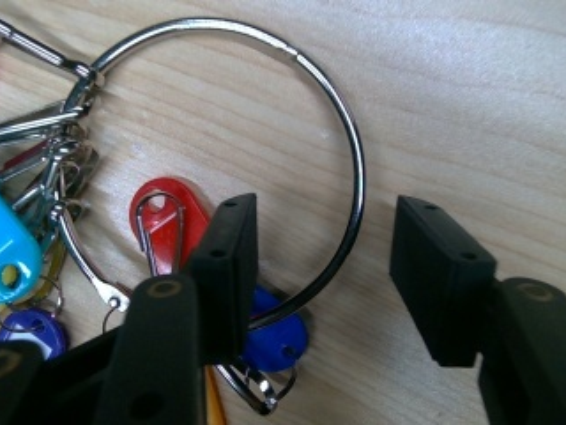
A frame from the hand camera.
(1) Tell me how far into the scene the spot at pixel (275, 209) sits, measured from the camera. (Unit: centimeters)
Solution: 11.2 centimeters
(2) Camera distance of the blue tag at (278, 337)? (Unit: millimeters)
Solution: 111 millimeters
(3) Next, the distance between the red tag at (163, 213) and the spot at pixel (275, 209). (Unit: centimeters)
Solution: 3.1 centimeters
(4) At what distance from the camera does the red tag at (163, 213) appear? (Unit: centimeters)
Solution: 10.7 centimeters
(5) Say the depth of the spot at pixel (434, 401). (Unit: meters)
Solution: 0.117 meters
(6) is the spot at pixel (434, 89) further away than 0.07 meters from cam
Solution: yep
